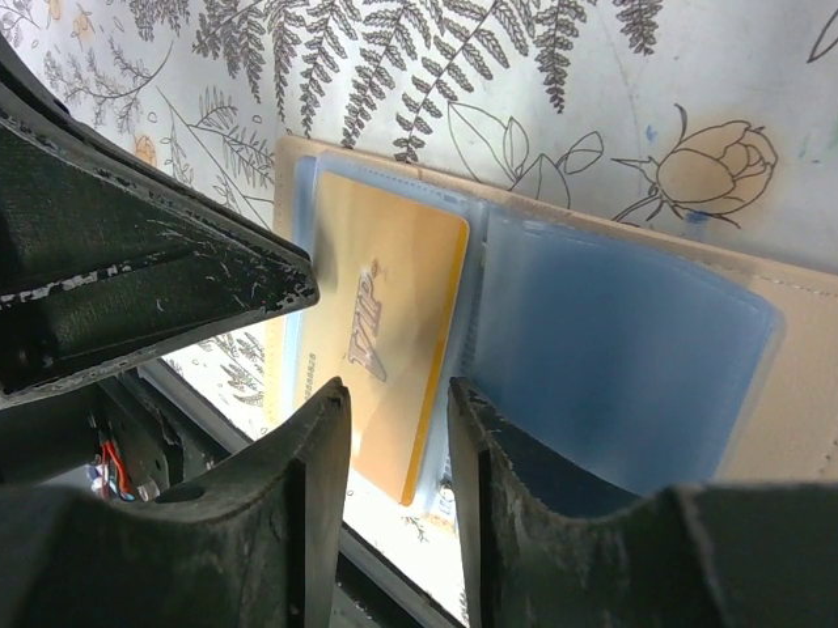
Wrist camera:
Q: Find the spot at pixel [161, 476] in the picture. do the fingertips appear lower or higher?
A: Higher
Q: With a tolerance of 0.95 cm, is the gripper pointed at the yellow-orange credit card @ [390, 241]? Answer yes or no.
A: No
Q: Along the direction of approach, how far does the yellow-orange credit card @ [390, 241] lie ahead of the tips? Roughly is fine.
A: 3 cm
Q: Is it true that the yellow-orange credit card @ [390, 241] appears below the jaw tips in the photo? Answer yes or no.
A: No
